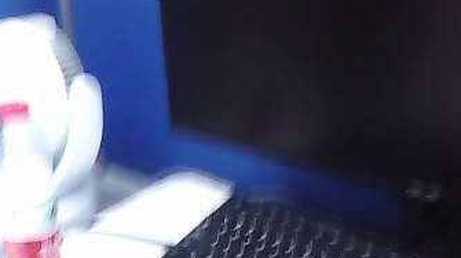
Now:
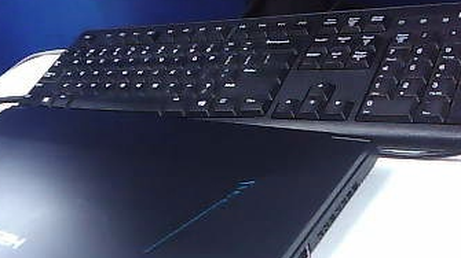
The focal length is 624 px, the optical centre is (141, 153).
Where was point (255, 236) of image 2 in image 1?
out of view
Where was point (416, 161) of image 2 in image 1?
out of view
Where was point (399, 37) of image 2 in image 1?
out of view
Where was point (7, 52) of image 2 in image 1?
[155, 161]
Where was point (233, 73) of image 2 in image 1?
out of view
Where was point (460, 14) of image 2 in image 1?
out of view
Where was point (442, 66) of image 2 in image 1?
out of view
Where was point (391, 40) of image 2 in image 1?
out of view
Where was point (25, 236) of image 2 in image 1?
out of view
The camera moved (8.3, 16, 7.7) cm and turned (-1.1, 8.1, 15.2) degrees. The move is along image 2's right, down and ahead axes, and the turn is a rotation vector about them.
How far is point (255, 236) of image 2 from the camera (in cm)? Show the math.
In image 1: out of view, so can't triangulate
Depth ≈ 33.6 cm
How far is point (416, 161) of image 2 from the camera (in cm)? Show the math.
In image 1: out of view, so can't triangulate
Depth ≈ 40.2 cm
